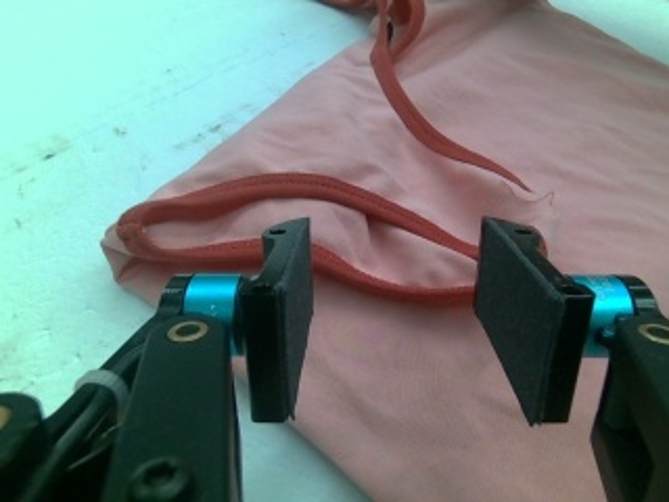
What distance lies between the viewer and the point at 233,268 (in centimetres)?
16.0

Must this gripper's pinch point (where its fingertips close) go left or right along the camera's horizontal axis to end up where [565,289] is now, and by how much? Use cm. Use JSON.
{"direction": "right", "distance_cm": 2.5}

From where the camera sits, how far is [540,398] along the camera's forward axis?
79mm

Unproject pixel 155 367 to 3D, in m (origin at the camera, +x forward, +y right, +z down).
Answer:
(0.065, -0.025, 0.016)

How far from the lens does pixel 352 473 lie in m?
0.13

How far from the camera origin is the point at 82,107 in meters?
0.24

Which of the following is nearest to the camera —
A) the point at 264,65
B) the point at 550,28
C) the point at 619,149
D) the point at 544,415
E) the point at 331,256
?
the point at 544,415

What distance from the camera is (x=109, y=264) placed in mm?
164

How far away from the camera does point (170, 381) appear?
0.06 meters

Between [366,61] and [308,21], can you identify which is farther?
[308,21]

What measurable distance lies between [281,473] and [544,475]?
0.08m

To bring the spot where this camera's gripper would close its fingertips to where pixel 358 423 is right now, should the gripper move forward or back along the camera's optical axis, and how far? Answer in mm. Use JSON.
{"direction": "forward", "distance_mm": 26}

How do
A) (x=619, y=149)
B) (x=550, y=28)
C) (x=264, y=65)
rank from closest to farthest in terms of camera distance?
(x=619, y=149) → (x=264, y=65) → (x=550, y=28)

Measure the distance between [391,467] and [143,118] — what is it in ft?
0.65

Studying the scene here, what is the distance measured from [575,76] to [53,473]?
300 mm

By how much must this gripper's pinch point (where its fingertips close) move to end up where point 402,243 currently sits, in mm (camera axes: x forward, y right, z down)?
(56, 11, -10)

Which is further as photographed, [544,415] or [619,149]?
[619,149]

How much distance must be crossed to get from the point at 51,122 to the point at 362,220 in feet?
0.55

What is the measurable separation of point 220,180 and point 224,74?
0.11m

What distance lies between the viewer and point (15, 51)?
0.27 meters

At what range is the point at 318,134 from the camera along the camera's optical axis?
19.2 cm

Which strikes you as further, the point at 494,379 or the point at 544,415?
the point at 494,379

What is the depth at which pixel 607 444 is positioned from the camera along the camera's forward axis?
70 mm

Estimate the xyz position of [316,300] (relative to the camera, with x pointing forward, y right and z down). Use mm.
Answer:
(164, -6, 18)

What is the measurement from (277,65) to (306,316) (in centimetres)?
20.7

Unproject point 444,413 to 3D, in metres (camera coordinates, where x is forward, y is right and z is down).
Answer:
(0.142, 0.035, 0.051)

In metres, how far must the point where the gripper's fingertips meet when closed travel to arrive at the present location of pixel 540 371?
0.04
